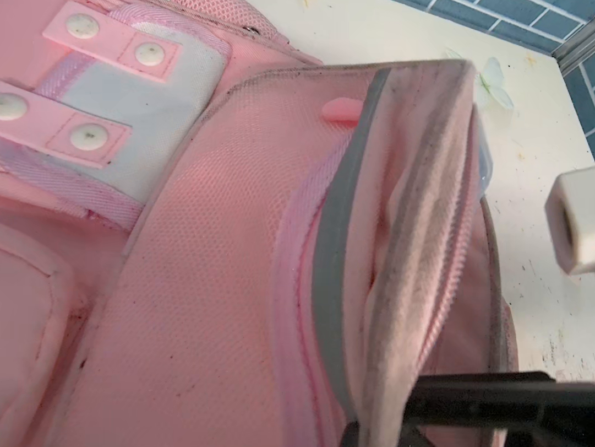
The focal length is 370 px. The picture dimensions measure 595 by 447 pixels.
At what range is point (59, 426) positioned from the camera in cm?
13.9

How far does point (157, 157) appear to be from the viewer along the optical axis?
202mm

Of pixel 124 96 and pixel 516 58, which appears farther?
pixel 516 58

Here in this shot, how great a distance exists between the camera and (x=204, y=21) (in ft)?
0.86

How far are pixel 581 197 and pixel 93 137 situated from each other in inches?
8.30

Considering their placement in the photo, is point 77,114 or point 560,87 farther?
point 560,87

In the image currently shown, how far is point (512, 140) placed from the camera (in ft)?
1.44

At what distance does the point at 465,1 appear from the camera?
492mm

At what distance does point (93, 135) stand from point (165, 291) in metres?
0.08

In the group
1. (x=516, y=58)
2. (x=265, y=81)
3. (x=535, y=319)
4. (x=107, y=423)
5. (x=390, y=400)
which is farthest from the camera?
(x=516, y=58)

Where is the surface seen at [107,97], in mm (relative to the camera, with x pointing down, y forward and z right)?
(-60, 211, -93)

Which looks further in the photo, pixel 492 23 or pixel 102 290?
pixel 492 23

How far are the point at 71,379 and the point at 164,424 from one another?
0.04 meters

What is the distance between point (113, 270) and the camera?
0.17m

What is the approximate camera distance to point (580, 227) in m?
0.11

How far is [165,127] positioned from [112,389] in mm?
122

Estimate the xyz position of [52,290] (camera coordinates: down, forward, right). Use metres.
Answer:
(0.023, 0.157, -0.087)

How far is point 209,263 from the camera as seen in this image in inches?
6.69

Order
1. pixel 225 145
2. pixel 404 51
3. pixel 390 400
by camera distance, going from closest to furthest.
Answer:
pixel 390 400, pixel 225 145, pixel 404 51

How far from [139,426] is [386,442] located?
10.1 cm

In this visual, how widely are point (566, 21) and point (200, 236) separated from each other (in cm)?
67.9

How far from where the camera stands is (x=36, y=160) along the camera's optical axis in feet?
0.60

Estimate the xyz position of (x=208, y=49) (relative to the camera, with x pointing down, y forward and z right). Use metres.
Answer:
(-0.101, 0.245, -0.052)
